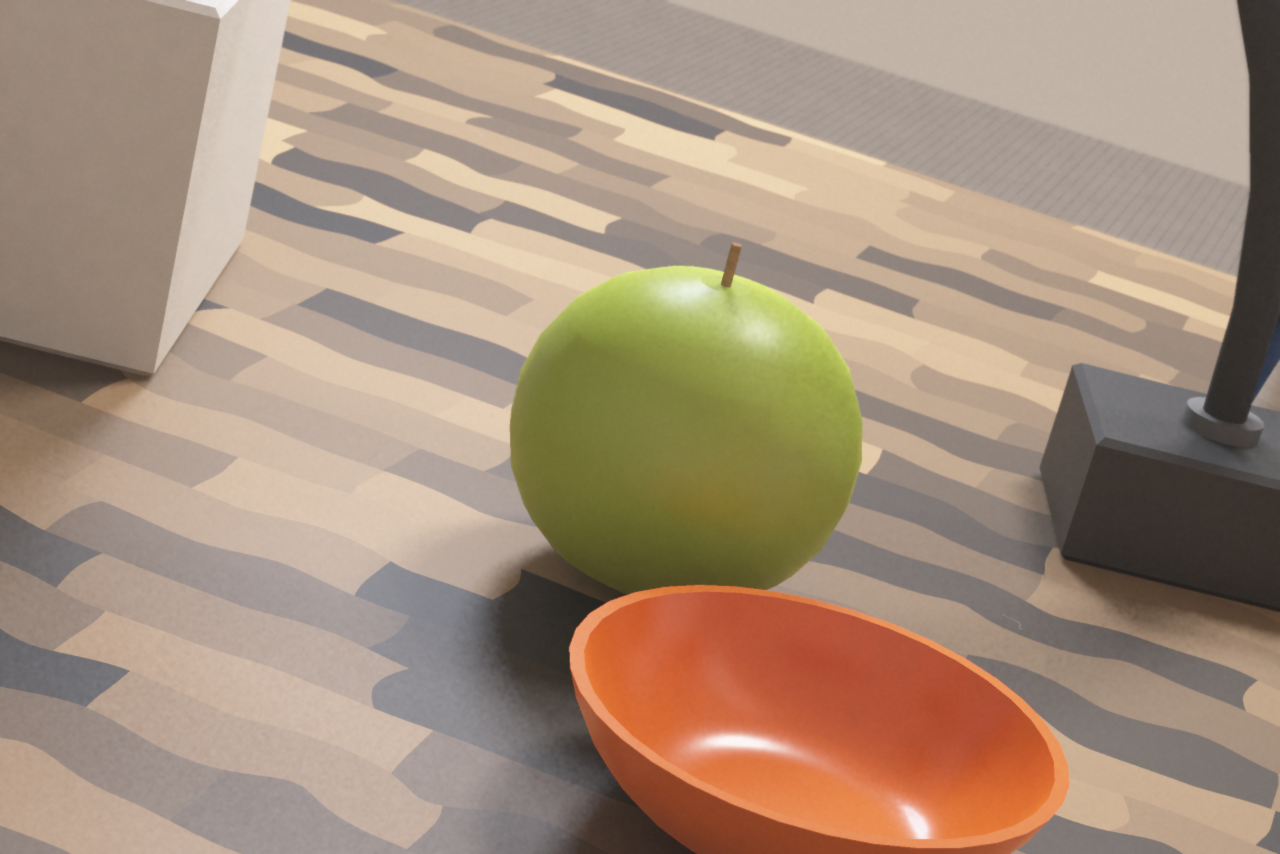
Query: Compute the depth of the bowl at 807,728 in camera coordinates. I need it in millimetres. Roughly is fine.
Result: 575 mm
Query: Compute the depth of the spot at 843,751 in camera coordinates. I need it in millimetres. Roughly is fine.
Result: 571 mm
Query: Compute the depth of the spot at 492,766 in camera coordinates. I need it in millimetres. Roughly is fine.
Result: 542 mm
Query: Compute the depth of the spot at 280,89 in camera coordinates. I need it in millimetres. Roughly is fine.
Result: 964 mm
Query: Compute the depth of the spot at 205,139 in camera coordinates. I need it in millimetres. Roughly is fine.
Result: 675 mm
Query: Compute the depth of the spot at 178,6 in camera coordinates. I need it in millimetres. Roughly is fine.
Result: 651 mm
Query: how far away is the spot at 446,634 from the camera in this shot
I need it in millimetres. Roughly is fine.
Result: 592 mm
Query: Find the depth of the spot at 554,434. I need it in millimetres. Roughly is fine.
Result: 603 mm
